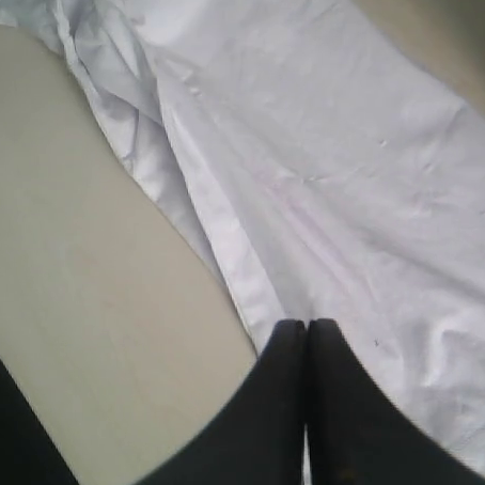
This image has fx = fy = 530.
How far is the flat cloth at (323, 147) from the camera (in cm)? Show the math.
Actual size ≈ 18.9 cm
Opposite edges: (206, 265), (409, 62)
Size in the image = √((409 − 206)² + (265 − 62)²) = 287 px
Distance = focal length × actual size / size in the image = 530 × 18.9 / 287 = 34.9 cm
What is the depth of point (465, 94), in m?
0.347
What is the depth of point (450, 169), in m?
0.334
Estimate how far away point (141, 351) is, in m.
0.332
